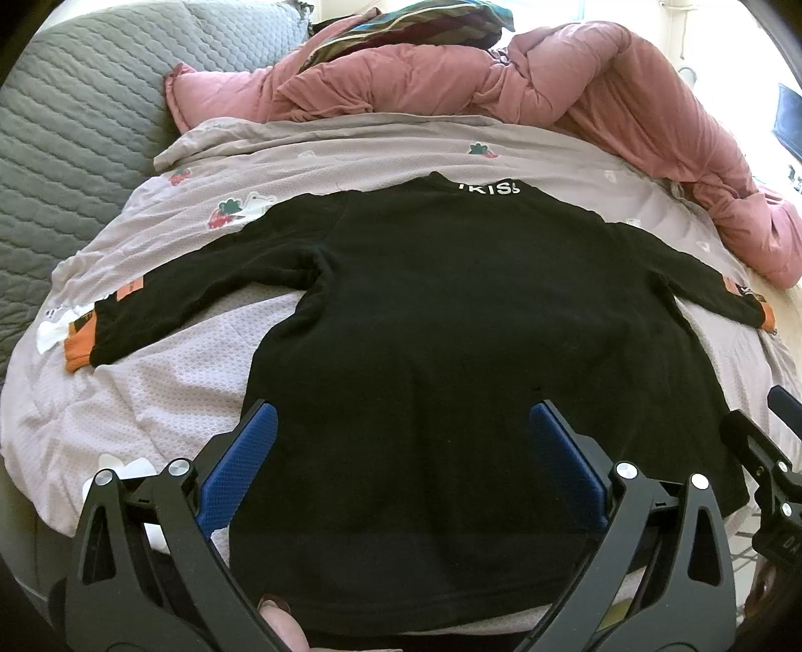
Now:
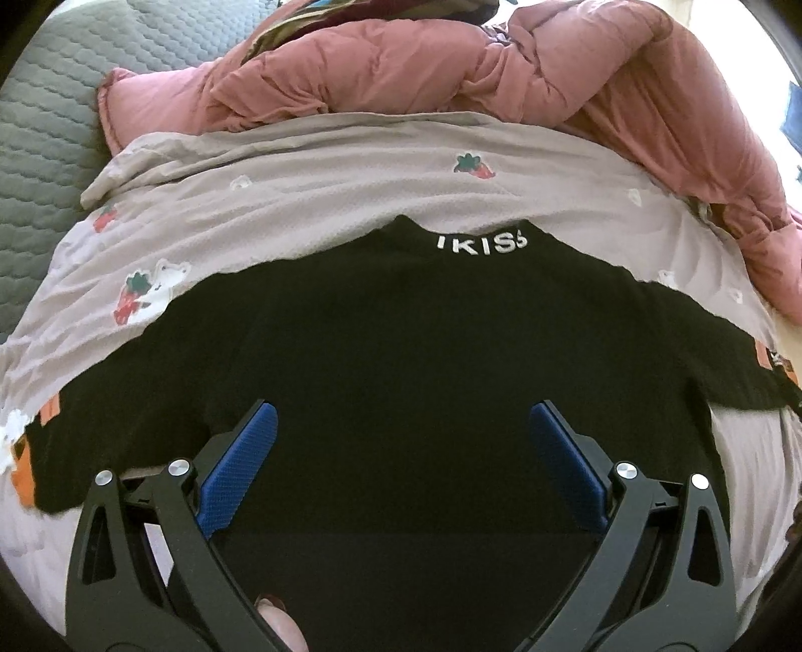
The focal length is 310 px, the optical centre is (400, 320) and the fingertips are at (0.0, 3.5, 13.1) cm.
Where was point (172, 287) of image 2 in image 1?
[264, 206]
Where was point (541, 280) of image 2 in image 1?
[533, 213]
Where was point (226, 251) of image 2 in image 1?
[307, 189]
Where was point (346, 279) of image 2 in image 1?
[399, 200]
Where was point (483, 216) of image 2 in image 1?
[490, 178]
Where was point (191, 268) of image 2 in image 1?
[277, 198]
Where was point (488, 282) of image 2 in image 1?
[494, 209]
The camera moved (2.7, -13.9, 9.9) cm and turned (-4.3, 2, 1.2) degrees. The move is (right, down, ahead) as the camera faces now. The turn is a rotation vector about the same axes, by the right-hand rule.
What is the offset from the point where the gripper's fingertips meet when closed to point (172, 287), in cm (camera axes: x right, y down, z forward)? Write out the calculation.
In image 1: (264, 206)
Lens distortion: too large to triangulate
Depth by eye ≈ 24.3 cm
Right of the camera ≈ -22.6 cm
Down from the camera ≈ -3.3 cm
From the fingertips = (right, down, depth) - fingertips = (-22.6, -3.3, 24.3) - (0.0, 3.5, 13.1) = (-22.6, -6.8, 11.2) cm
If I closed now, would that point be between the fingertips? no
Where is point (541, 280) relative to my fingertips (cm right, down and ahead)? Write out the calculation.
In image 1: (533, 213)
Lens distortion: too large to triangulate
Depth by eye ≈ 25.4 cm
Right of the camera ≈ 12.6 cm
Down from the camera ≈ -3.6 cm
From the fingertips = (right, down, depth) - fingertips = (12.6, -3.6, 25.4) - (0.0, 3.5, 13.1) = (12.6, -7.1, 12.3) cm
If I closed now, would that point be between the fingertips? no
